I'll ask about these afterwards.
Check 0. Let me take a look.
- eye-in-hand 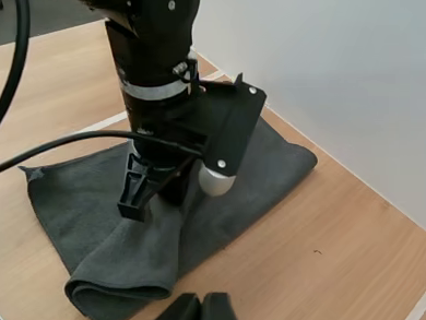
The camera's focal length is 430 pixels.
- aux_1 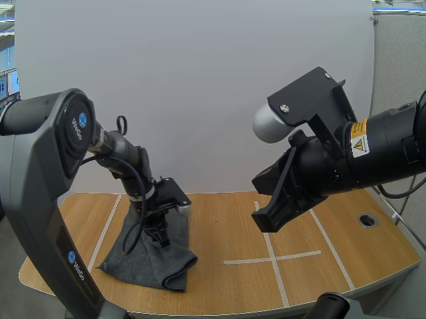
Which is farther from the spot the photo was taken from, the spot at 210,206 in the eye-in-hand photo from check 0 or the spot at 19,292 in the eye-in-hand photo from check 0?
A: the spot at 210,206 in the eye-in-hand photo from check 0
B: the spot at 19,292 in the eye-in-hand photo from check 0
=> A
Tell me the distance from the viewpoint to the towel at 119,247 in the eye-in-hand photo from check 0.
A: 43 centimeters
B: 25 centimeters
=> A
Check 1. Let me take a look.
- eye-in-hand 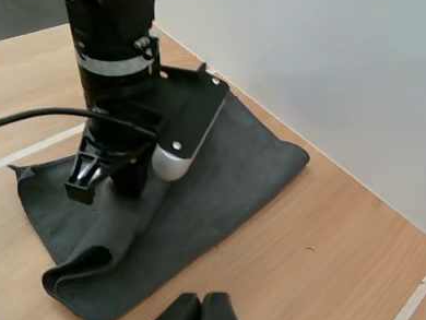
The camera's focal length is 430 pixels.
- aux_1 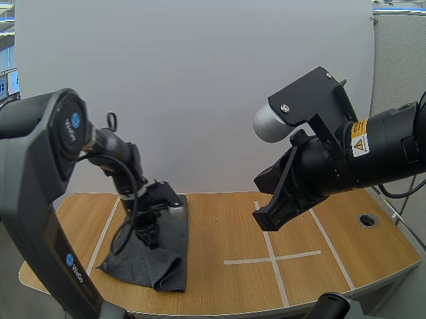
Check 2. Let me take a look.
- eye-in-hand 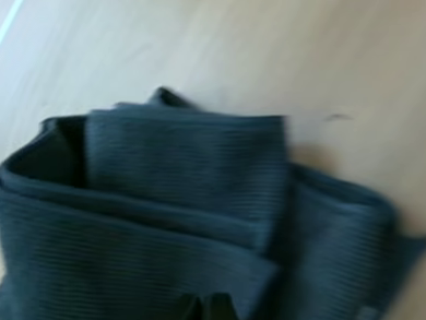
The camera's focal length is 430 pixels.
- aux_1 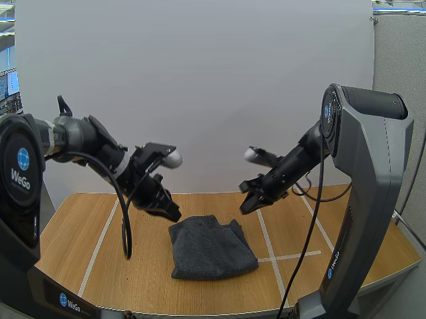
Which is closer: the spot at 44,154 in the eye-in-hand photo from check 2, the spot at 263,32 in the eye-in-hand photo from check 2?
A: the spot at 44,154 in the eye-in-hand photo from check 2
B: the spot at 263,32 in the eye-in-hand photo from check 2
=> A
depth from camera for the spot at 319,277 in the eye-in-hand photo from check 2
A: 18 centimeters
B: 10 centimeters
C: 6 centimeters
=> A
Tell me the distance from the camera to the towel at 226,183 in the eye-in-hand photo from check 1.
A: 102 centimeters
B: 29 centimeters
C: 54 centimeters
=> C
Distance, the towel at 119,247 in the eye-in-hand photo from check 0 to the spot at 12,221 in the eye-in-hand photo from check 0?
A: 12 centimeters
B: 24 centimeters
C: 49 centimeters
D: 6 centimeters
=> A
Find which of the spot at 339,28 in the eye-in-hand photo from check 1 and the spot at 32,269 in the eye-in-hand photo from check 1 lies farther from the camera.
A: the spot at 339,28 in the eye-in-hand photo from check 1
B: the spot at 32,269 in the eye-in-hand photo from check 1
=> A
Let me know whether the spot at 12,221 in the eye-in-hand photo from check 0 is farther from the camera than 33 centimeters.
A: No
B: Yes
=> B
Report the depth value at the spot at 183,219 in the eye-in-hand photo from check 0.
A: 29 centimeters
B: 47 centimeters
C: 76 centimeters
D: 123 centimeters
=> B
